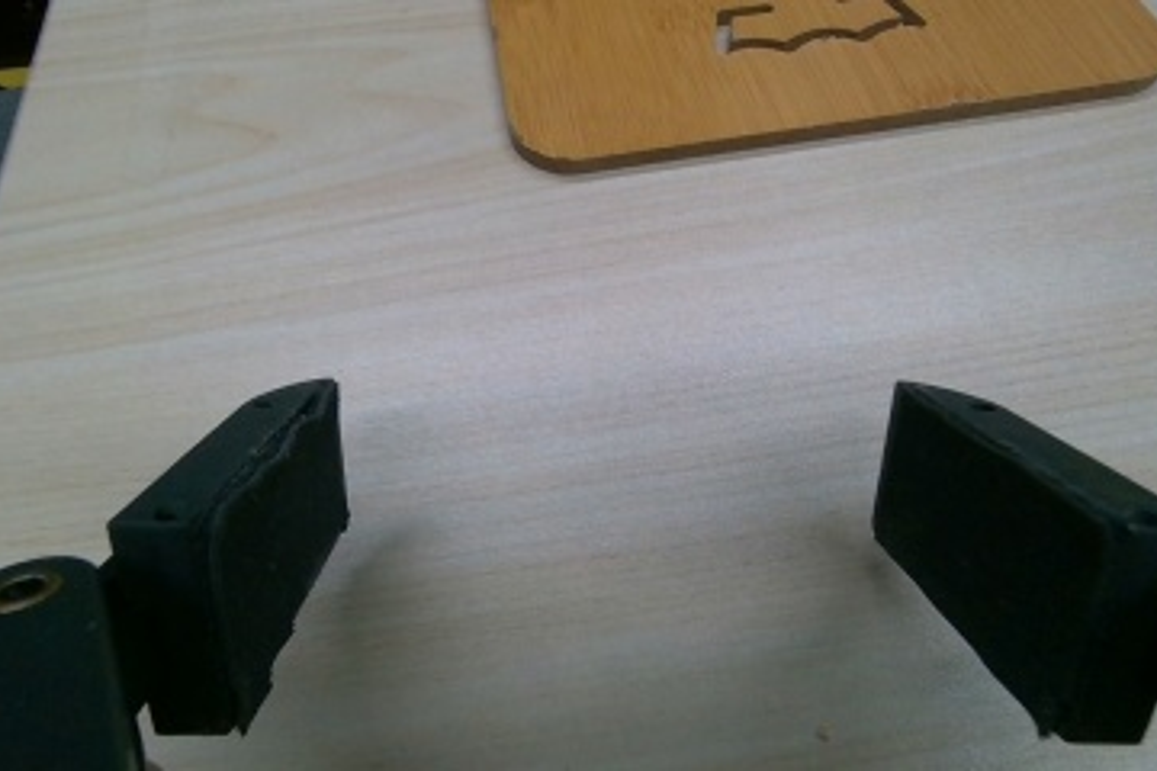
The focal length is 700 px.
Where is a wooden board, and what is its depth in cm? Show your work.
Position in the image: (641, 78)
Edge pixels: (502, 85), (1145, 85)
Size in pixels = 1145 - 502 = 643 px
Physical size ≈ 13.6 cm
Depth = focal length × physical size / size in pixels = 700 × 13.6 / 643 = 14.8 cm
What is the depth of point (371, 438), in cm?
11.8
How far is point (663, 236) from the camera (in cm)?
13.5
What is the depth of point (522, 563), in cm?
10.7
